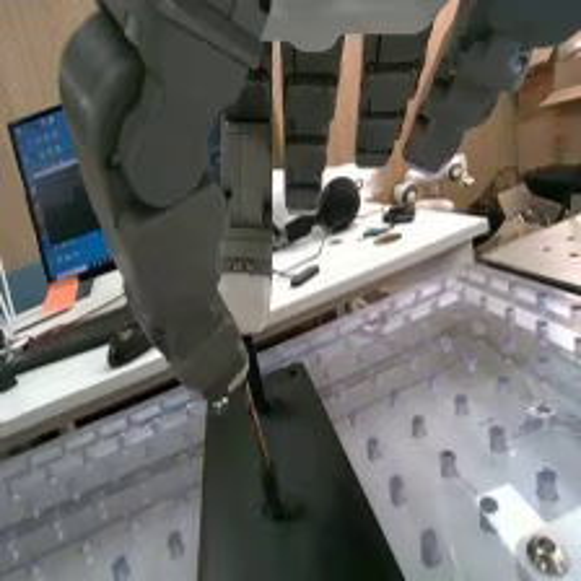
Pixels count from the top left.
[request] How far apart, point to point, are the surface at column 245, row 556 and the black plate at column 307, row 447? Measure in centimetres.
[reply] Approximately 5.1 centimetres.
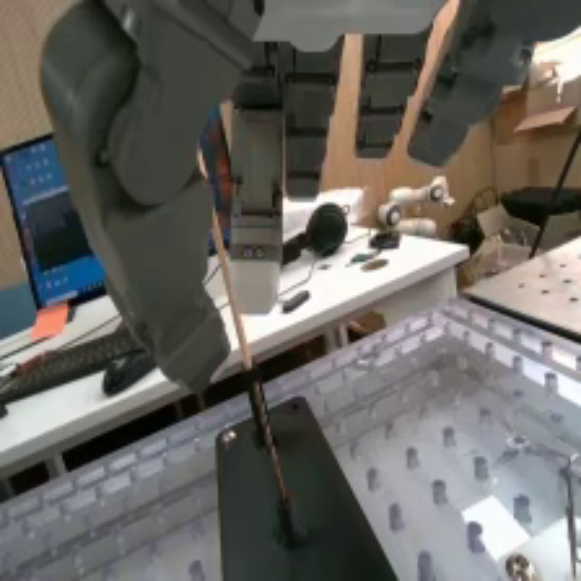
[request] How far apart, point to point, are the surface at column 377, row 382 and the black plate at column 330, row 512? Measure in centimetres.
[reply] Approximately 11.4 centimetres.
